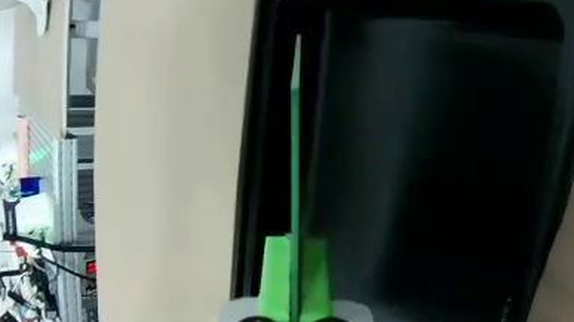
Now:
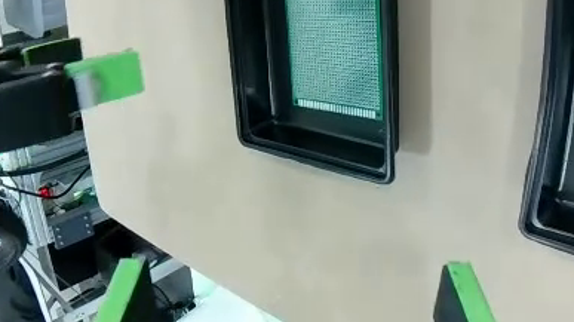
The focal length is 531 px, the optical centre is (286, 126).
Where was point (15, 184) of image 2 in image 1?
[55, 258]
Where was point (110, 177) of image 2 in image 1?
[113, 315]
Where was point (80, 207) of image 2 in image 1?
hidden
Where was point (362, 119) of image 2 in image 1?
out of view
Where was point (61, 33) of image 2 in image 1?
hidden
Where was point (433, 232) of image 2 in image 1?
out of view
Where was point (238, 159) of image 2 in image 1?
out of view
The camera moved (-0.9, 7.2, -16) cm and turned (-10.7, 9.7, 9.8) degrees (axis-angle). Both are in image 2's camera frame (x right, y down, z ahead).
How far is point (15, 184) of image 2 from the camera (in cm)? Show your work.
In image 1: (55, 258)
Lens distortion: too large to triangulate
Depth ≈ 151.6 cm
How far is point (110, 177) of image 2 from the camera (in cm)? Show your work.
In image 1: (113, 315)
Lens distortion: too large to triangulate
Depth ≈ 67.2 cm
